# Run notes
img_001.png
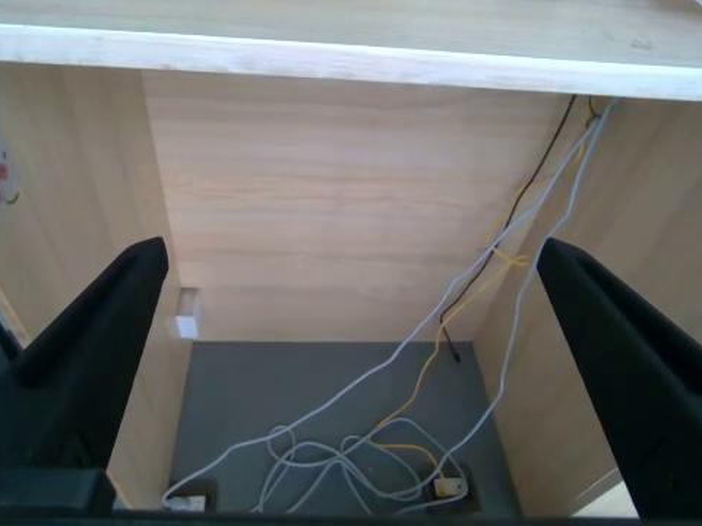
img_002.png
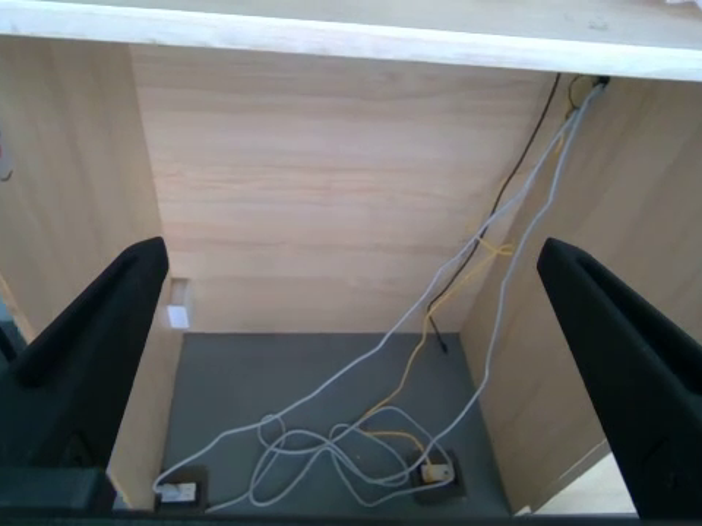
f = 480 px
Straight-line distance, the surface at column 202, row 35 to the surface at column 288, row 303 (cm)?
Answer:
96.2
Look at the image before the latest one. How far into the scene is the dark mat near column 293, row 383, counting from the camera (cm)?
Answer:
116.3
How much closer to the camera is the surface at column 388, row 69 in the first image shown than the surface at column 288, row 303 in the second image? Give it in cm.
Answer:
94.9
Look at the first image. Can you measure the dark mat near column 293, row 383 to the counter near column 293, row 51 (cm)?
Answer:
102.3
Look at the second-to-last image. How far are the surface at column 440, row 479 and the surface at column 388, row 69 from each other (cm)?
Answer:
101.9
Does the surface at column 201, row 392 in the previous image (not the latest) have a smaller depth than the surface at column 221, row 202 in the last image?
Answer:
no
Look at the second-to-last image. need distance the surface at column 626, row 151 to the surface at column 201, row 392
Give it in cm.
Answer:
96.1
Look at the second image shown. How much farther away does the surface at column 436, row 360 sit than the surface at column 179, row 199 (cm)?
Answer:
33.3
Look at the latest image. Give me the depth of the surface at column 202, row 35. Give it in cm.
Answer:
24.2
